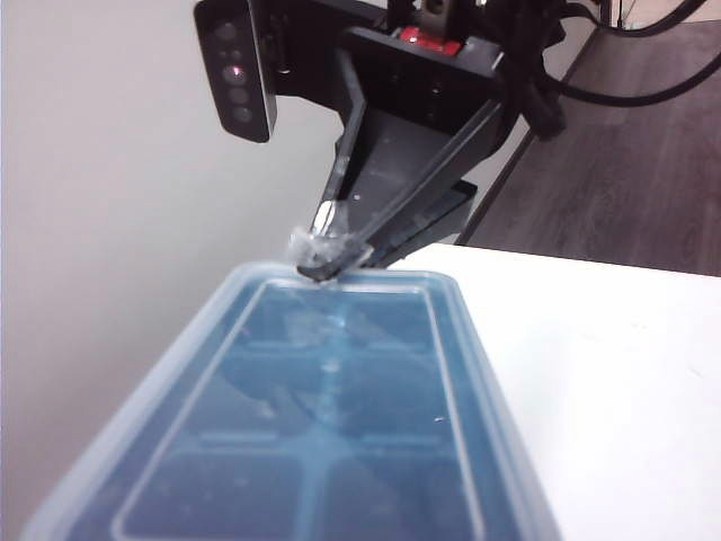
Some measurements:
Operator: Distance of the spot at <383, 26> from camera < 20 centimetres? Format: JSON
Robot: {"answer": true}
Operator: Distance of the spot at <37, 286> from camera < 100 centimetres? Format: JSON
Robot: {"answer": true}
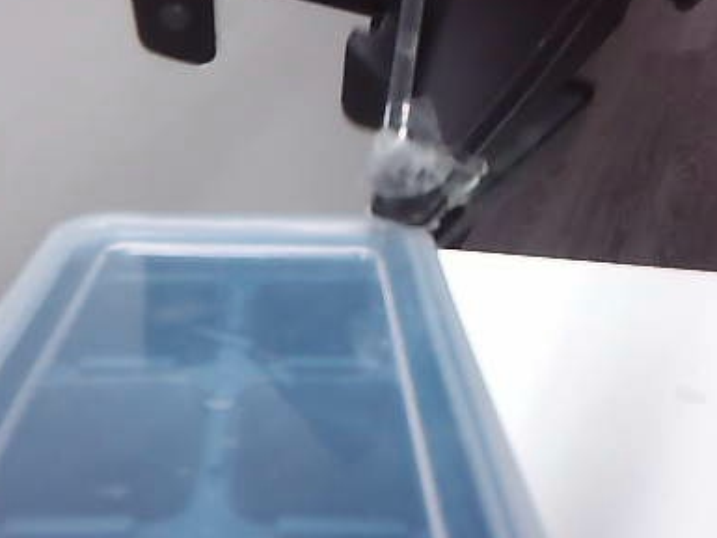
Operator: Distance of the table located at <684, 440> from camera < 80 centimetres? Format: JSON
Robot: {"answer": true}
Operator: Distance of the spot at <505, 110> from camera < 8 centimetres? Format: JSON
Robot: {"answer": false}
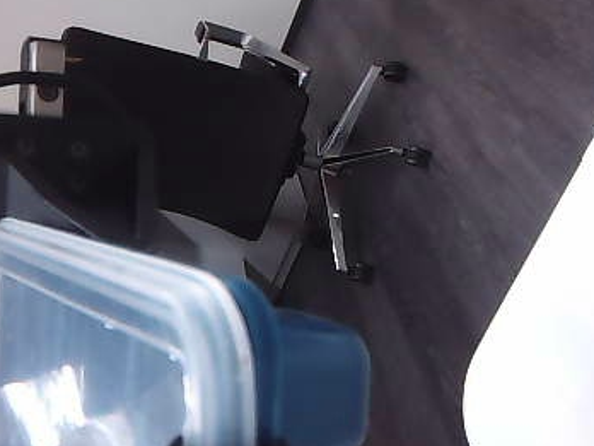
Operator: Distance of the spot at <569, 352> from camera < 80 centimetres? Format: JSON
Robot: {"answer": true}
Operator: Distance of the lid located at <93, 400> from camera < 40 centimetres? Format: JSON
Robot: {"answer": true}
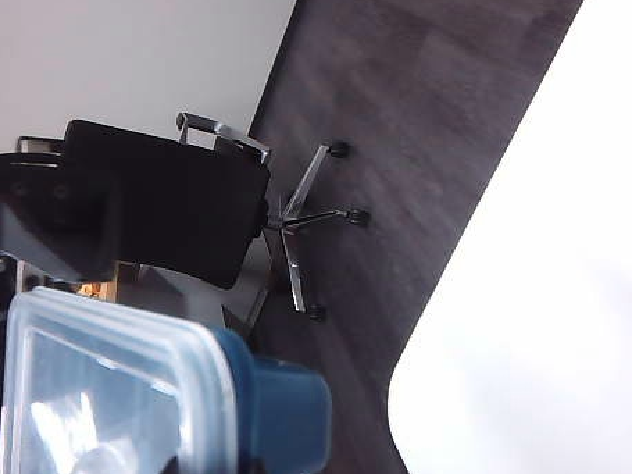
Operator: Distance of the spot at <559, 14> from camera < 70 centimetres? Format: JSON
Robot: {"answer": false}
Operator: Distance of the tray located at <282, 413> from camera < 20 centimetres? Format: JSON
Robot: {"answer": true}
